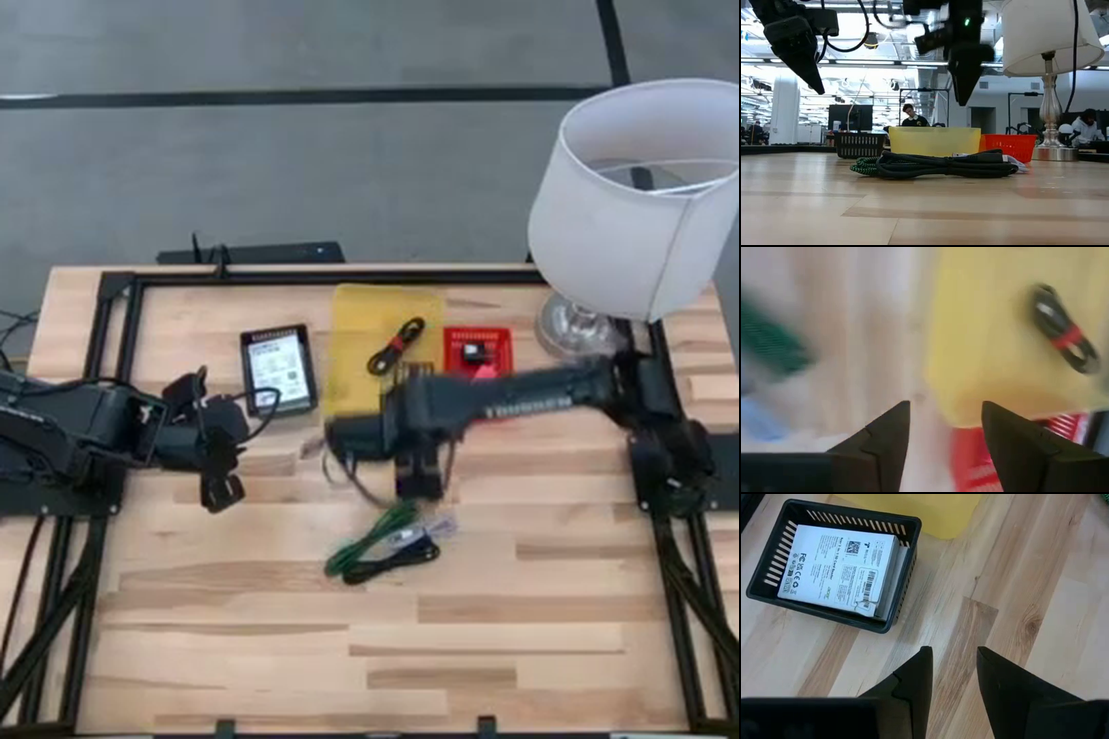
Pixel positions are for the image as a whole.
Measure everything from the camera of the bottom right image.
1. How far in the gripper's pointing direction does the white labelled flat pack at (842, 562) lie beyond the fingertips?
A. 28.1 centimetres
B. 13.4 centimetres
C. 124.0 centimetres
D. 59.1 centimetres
B.
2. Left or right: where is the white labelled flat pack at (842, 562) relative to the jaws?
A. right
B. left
B.
